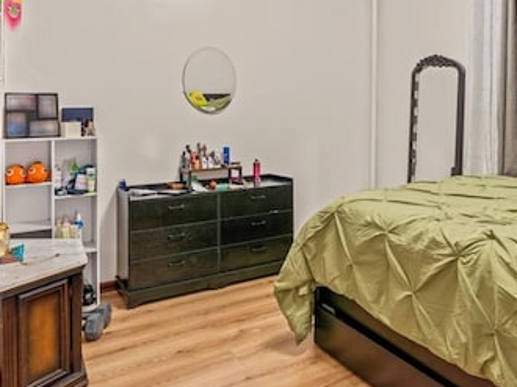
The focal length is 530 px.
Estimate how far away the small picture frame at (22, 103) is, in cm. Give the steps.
Edges: (4, 102), (36, 102)
Actual span ≈ 18.5 cm
Apparent span = 36 - 4 = 32 px
Depth = focal length × actual span / apparent span = 530 × 18.5 / 32 = 306.4 cm
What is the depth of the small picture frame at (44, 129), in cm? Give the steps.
Edges: (29, 128), (60, 128)
Actual span ≈ 18.1 cm
Apparent span = 60 - 29 = 31 px
Depth = focal length × actual span / apparent span = 530 × 18.1 / 31 = 309.5 cm
